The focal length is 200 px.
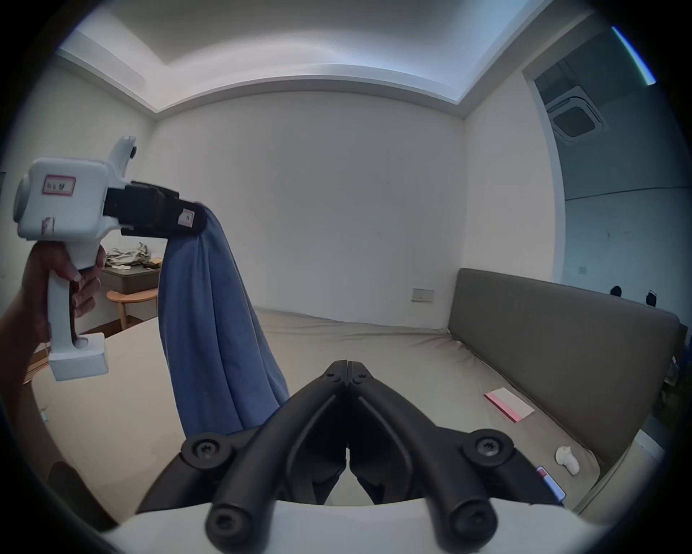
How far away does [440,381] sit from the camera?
77.4cm

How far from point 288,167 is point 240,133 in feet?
1.939

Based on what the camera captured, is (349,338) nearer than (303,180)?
Yes

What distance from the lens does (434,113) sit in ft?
4.259

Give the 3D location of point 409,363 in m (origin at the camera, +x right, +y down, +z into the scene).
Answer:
(0.322, 0.431, 0.939)

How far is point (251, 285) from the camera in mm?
1431

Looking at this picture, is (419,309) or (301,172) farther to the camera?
(419,309)

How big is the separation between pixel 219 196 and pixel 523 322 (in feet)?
6.921

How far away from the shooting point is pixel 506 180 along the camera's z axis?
92.8cm

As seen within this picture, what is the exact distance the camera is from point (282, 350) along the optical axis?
3.044ft

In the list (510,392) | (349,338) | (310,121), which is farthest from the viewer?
(310,121)

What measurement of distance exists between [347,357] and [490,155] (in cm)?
161.3

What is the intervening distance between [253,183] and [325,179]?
55.5 centimetres

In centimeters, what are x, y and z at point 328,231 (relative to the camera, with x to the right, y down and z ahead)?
(-11.9, -31.9, 140.1)

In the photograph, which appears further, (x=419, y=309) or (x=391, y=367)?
(x=419, y=309)

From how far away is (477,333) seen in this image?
42.08 inches

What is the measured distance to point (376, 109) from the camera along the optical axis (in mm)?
1291

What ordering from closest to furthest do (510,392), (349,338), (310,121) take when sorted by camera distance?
(510,392)
(349,338)
(310,121)

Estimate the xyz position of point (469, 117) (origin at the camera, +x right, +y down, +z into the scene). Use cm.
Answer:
(108.2, -139.7, 121.1)

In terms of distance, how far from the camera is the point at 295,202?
4.488 feet

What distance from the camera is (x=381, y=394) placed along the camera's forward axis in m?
0.076

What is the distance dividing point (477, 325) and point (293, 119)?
1991 mm

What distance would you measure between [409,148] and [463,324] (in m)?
1.357
